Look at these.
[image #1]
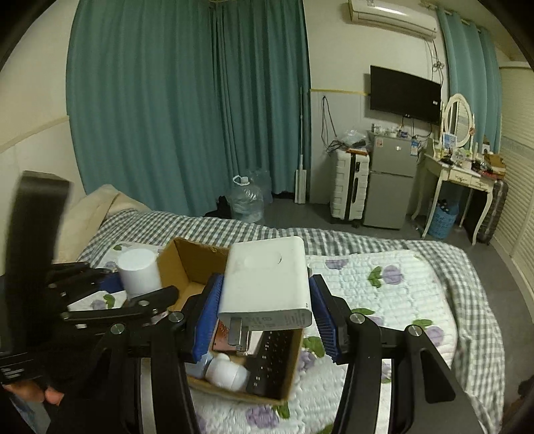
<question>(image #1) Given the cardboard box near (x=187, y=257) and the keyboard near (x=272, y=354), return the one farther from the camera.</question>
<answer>The cardboard box</answer>
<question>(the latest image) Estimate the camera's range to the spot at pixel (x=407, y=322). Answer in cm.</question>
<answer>23.5 cm</answer>
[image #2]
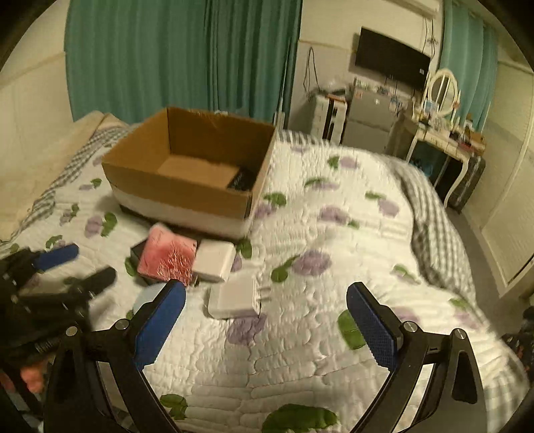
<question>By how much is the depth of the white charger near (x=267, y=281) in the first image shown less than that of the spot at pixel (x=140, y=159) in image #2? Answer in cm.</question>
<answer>18.5 cm</answer>
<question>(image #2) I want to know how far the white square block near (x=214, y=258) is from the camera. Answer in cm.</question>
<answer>25.4 cm</answer>
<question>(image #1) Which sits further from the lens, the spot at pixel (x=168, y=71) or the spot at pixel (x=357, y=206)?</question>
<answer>The spot at pixel (x=357, y=206)</answer>
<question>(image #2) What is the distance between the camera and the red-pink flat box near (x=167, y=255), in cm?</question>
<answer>22.9 cm</answer>
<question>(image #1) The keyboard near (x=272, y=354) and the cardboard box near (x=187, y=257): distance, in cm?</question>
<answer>19.7 cm</answer>
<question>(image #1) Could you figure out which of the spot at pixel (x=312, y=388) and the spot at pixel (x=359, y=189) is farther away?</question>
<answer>The spot at pixel (x=359, y=189)</answer>
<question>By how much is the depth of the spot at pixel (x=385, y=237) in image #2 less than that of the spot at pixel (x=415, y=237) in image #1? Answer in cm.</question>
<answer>119.5 cm</answer>
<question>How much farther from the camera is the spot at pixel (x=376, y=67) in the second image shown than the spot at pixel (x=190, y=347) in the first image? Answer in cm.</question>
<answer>118.4 cm</answer>
